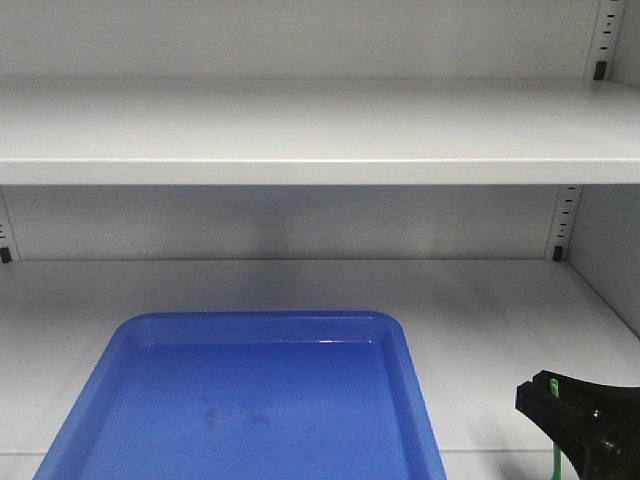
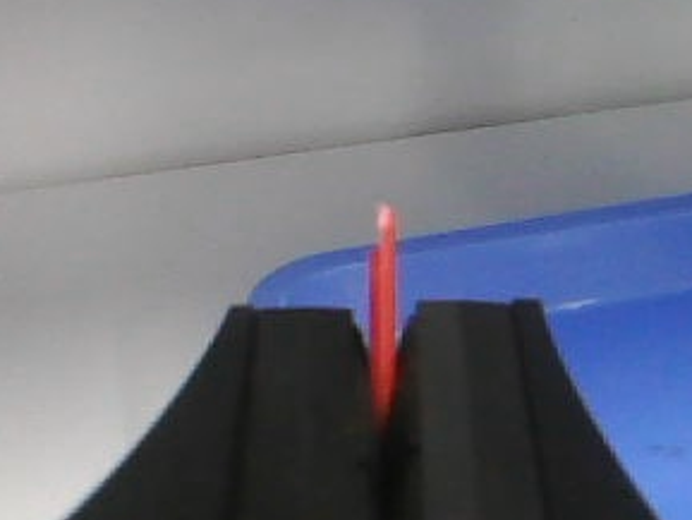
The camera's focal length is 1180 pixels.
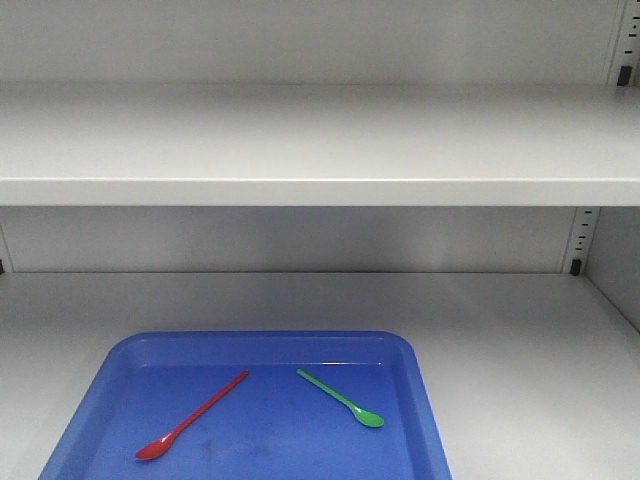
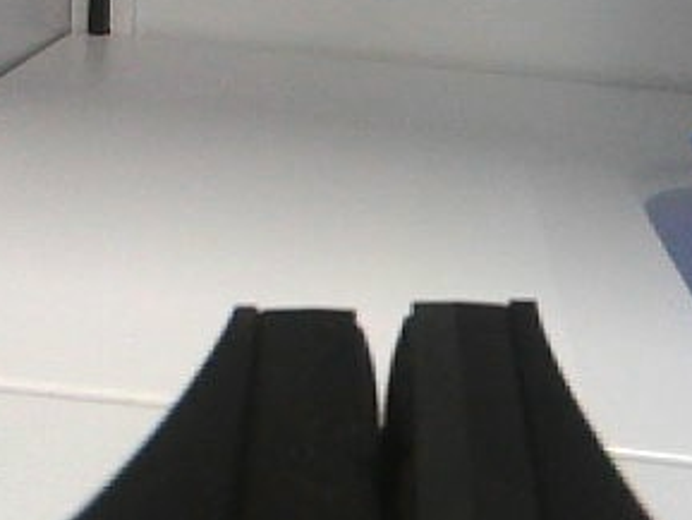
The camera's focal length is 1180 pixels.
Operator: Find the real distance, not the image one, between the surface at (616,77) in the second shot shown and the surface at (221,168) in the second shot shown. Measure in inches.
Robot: 9 in
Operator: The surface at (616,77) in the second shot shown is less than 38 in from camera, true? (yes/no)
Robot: yes
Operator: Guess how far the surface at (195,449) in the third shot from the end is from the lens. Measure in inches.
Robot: 4 in
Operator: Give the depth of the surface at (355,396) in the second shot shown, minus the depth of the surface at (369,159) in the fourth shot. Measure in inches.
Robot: -13 in
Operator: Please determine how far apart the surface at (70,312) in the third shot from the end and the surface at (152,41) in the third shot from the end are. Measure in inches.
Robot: 6 in
